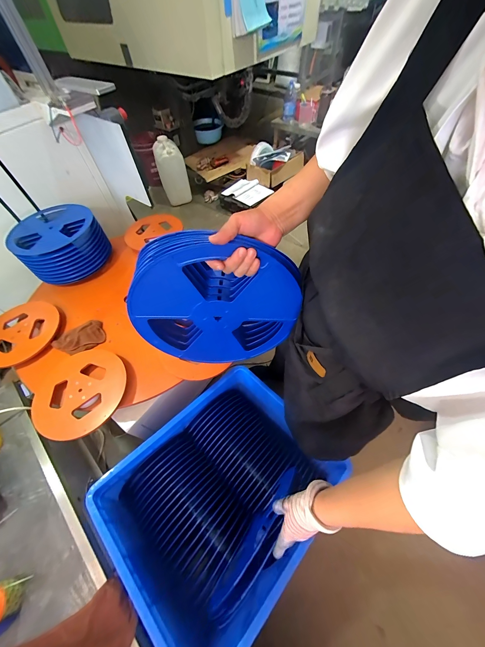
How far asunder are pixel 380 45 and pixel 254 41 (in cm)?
211.4

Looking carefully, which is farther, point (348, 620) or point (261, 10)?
point (261, 10)

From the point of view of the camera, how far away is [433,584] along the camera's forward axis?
932 millimetres

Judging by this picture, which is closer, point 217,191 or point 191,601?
point 191,601

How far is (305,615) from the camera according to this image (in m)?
0.821

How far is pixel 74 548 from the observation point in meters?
0.601

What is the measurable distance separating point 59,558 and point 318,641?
85.2 cm

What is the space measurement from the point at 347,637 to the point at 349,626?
27mm

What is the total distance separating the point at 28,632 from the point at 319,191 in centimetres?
105.0

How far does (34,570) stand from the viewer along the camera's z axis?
1.915 feet

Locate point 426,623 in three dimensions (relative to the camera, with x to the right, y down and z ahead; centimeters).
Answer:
(64.9, 105.7, 85.1)

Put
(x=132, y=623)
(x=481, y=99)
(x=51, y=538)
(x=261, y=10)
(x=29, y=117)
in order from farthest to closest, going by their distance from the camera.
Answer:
(x=261, y=10) → (x=29, y=117) → (x=51, y=538) → (x=132, y=623) → (x=481, y=99)

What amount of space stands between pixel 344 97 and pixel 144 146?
2.575 m

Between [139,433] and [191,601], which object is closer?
[191,601]

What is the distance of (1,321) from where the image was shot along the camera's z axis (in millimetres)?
907

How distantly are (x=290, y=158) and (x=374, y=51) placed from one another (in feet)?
7.197

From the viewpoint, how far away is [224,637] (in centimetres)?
51.2

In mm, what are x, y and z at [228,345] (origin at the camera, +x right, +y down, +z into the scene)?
(-31, 51, 549)

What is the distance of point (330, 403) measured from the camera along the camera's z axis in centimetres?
42.0

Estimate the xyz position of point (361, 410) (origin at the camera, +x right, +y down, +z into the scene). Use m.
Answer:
(0.206, 0.150, 0.416)

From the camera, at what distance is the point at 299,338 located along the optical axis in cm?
46.1

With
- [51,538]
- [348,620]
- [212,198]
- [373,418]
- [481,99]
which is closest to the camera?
[481,99]

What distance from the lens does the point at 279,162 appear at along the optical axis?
6.611 ft
